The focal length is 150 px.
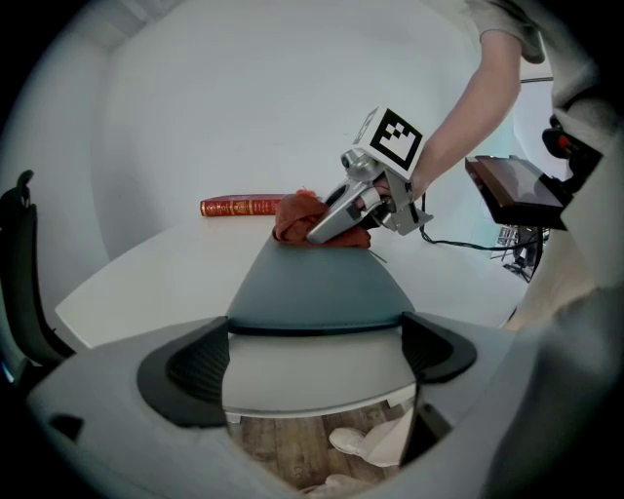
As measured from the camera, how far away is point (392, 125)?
0.117 meters

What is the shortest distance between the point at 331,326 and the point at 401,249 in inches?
8.96

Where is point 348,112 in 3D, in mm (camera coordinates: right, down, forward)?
(143, -576, 483)

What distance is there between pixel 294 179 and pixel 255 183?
0.163 meters

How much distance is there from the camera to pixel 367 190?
16.0cm

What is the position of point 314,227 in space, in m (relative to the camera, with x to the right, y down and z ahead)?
(0.000, -0.026, 0.185)

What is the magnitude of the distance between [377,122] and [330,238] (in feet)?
0.477

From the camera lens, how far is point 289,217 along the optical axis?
0.594 feet

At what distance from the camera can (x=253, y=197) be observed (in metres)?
0.474

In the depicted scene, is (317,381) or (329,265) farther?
(329,265)

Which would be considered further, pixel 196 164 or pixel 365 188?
pixel 196 164

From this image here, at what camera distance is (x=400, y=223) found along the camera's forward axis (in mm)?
188

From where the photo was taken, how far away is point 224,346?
68 mm

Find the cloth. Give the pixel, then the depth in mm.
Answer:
(292, 216), 181 mm

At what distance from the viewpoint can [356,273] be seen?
0.127 m

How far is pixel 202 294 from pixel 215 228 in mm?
243

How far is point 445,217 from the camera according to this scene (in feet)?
1.978

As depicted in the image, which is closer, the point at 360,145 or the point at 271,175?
the point at 360,145
